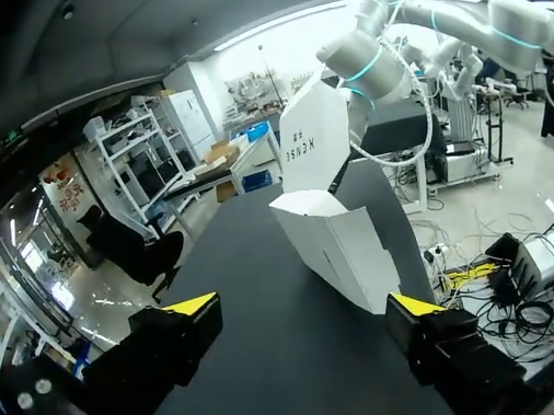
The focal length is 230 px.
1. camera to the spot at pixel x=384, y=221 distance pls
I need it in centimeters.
It's roughly 50.8 cm from the lens.
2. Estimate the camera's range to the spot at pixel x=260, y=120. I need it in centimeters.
Depth: 441.4 cm.
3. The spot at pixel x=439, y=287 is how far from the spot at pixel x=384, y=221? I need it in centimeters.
Somewhere around 77.7 cm.
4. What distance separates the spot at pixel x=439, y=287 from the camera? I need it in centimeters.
The spot at pixel x=439, y=287 sits about 90.3 cm away.
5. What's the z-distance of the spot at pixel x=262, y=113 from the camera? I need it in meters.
It's roughly 4.409 m from the lens.
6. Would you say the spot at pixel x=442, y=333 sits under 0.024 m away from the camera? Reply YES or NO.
NO
